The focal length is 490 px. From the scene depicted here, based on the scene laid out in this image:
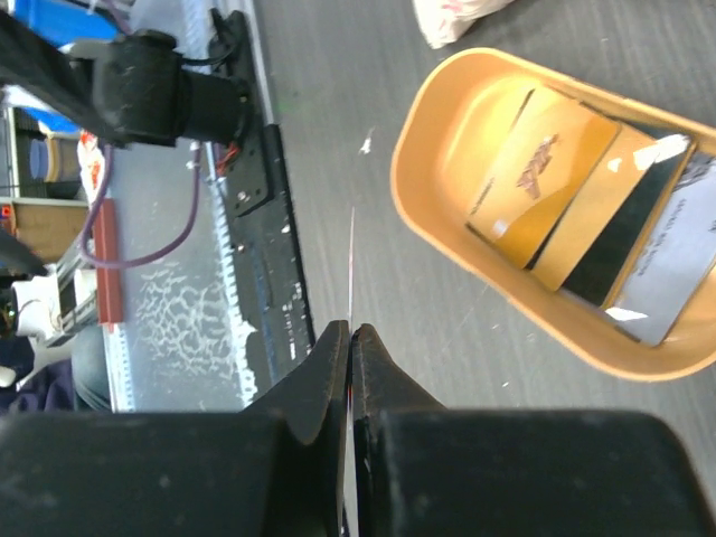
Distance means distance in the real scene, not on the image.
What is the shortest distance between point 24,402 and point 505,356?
123.5cm

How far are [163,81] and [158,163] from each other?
0.284 metres

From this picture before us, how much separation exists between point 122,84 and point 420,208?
258 mm

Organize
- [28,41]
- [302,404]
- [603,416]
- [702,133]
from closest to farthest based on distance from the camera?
[603,416]
[302,404]
[702,133]
[28,41]

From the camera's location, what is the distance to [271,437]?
0.036m

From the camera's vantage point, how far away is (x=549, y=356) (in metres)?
0.267

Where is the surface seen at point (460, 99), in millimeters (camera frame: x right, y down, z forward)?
(61, -100, 286)

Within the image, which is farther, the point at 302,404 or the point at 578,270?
the point at 578,270

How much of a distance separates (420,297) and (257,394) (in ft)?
0.760

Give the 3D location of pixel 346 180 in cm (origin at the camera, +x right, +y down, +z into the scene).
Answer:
(-0.9, -7.0, 38.5)

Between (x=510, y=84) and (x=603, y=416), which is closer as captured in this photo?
(x=603, y=416)

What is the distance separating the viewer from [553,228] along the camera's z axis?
253mm

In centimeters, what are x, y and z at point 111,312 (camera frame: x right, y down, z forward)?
(-38.4, 6.9, 75.0)

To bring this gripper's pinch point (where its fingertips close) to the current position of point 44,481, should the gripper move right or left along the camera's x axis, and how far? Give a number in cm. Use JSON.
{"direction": "left", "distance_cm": 1.8}

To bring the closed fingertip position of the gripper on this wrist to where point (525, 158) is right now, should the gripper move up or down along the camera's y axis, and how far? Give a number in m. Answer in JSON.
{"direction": "up", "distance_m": 0.080}

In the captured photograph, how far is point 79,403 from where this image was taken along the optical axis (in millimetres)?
1086

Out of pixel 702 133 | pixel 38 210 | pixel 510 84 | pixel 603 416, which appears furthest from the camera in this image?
pixel 38 210

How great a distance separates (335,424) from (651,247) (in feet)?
0.671

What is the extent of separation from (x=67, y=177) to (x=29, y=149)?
0.398 meters

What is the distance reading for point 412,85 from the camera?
1.096 feet

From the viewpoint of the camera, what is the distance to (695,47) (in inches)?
8.46

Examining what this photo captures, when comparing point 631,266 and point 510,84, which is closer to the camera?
point 631,266

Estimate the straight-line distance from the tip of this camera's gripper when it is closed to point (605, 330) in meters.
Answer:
0.151

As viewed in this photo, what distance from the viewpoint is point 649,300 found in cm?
22.3

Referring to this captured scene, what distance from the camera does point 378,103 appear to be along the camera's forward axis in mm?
357

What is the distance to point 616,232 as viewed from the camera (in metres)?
0.231

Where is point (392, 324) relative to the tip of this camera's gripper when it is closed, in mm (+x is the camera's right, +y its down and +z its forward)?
(28, 21, 203)
